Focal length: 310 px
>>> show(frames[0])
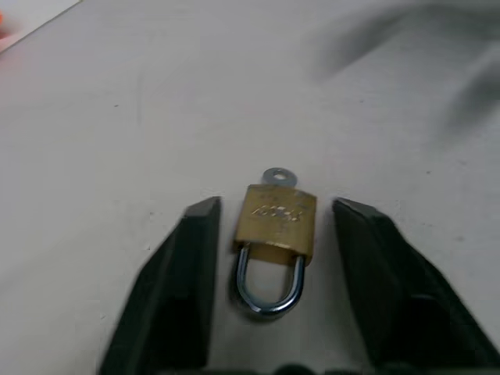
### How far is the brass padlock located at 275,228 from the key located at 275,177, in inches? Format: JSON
{"result_in": 1.1}

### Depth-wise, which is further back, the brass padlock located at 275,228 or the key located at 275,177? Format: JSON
{"result": "key"}

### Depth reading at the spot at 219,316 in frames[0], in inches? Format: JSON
{"result_in": 3.4}

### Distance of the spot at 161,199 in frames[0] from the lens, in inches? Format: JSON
{"result_in": 4.3}

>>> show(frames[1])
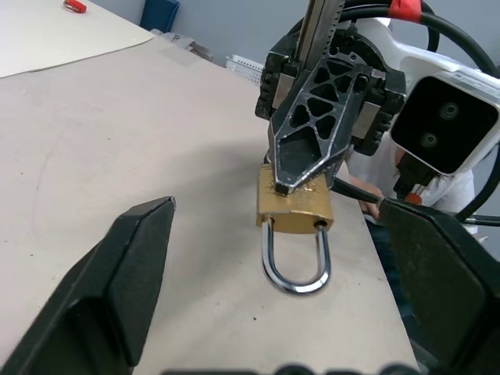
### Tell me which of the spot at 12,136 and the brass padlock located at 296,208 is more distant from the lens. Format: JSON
{"result": "spot at 12,136"}

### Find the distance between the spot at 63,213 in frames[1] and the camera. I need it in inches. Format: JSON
{"result_in": 7.4}

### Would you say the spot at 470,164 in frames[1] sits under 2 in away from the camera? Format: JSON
{"result": false}

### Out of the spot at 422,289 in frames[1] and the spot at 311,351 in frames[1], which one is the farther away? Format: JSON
{"result": "spot at 311,351 in frames[1]"}

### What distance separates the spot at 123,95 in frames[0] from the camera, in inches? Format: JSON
{"result_in": 5.9}

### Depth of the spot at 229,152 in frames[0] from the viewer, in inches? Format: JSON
{"result_in": 4.9}

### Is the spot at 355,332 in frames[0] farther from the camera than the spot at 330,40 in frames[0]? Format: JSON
{"result": false}

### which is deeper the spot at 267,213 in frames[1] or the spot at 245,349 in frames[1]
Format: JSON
{"result": "spot at 245,349 in frames[1]"}

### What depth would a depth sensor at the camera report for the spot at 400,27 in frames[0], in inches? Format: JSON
{"result_in": 8.0}

